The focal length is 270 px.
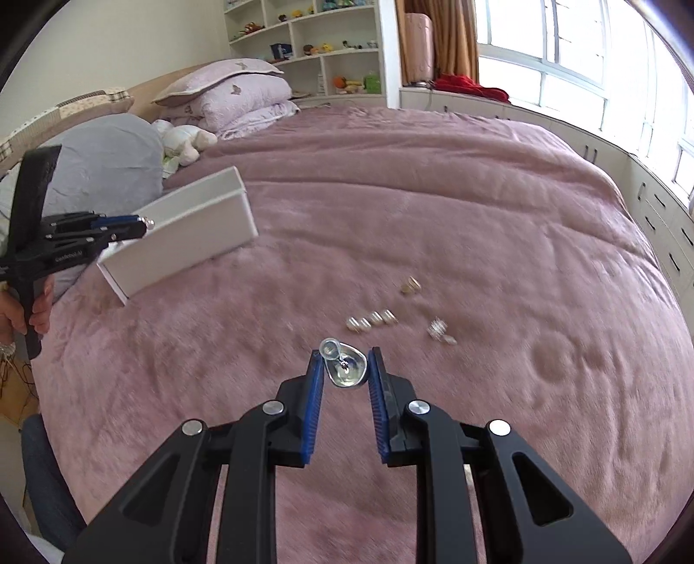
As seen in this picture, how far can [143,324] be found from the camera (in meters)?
0.30

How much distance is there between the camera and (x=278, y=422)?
0.07 m

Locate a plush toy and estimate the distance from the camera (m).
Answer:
[187, 141], 0.824 m

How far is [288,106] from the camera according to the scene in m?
1.22

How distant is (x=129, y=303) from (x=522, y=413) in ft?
1.87

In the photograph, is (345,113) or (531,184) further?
(345,113)

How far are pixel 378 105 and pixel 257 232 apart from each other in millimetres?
1295

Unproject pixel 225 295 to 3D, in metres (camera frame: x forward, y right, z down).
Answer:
(0.327, -0.161, 0.009)

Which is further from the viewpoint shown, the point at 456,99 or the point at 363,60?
the point at 456,99

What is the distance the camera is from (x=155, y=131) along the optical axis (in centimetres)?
53.5

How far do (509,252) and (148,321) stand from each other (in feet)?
1.74

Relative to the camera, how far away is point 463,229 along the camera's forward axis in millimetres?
369

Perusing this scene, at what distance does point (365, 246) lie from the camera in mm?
365

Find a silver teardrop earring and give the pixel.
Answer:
(347,370)

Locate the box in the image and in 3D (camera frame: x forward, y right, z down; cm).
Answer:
(187,236), at (36.6, -25.7, -8.3)

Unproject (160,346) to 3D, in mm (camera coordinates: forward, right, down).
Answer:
(272, -238, 74)

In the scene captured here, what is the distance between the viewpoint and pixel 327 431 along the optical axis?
0.662 ft

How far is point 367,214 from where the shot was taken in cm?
41.7

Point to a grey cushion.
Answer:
[104, 165]

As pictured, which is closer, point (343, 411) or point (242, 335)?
point (343, 411)

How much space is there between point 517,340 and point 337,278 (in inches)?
8.75
